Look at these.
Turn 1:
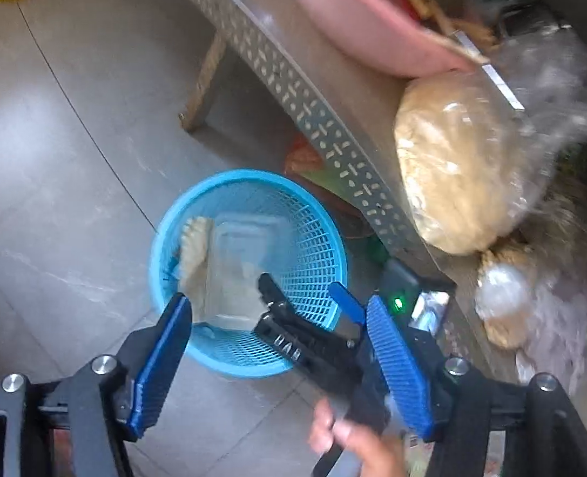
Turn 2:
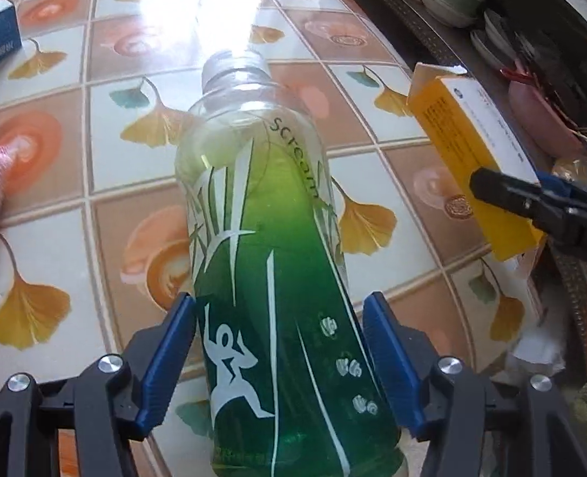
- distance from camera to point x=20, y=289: 0.123 m.
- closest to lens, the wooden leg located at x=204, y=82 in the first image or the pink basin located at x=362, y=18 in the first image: The pink basin.
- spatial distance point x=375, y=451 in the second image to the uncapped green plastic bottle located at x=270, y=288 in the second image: 0.056 m.
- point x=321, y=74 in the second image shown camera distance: 0.250 m.
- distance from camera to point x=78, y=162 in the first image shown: 0.478 m.
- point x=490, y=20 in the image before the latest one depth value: 0.277 m.
